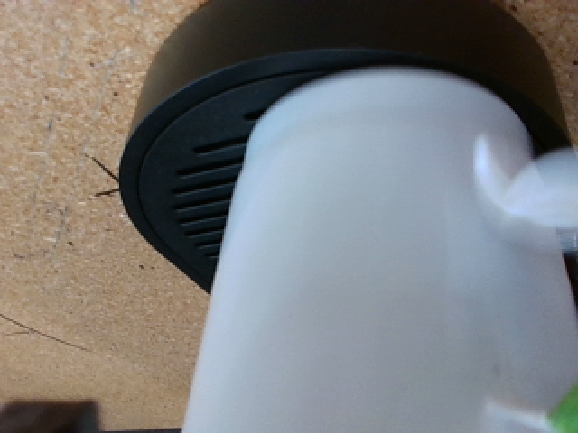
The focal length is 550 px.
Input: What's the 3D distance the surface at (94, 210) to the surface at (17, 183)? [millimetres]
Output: The distance of the surface at (94, 210) from the surface at (17, 183) is about 28 millimetres.
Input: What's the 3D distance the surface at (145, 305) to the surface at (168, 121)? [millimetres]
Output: The distance of the surface at (145, 305) from the surface at (168, 121) is about 181 millimetres.
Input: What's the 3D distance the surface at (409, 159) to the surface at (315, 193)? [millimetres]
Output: The distance of the surface at (409, 159) from the surface at (315, 193) is about 18 millimetres.
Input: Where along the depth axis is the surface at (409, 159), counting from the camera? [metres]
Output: The estimated depth of the surface at (409, 159) from the camera is 0.099 metres.
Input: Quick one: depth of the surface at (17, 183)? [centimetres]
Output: Looking through the camera, the surface at (17, 183) is about 19.8 centimetres away.
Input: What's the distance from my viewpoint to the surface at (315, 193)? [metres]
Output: The surface at (315, 193) lies at roughly 0.099 metres from the camera.
